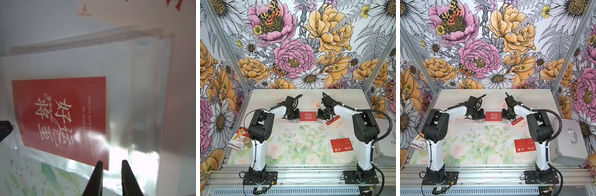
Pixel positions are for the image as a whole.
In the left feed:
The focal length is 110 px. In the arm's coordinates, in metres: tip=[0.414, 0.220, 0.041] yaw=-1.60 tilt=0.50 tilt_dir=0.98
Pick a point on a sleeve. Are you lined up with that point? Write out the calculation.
Sleeve: pixel (144, 101)
Going straight down, the gripper lands at: (121, 149)
Gap right in the image ≈ 0.020 m
Gap up in the image ≈ 0.050 m
Image right, in the arm's axes = (cos(yaw), sin(yaw)) = (cos(-1.60), sin(-1.60)) = (-0.029, -1.000)
Image up, in the arm's axes = (-sin(yaw), cos(yaw)) = (1.000, -0.029)
Move = gap right · image right + gap up · image up = 0.020 · (-0.029, -1.000) + 0.050 · (1.000, -0.029) = (0.049, -0.021) m
New position = tip + move = (0.414, 0.220) + (0.049, -0.021) = (0.463, 0.199) m
Distance to move = √(0.049² + (-0.021)²) = 0.053 m
Lined up (within 0.02 m)? 0.053 ≥ 0.02, so no
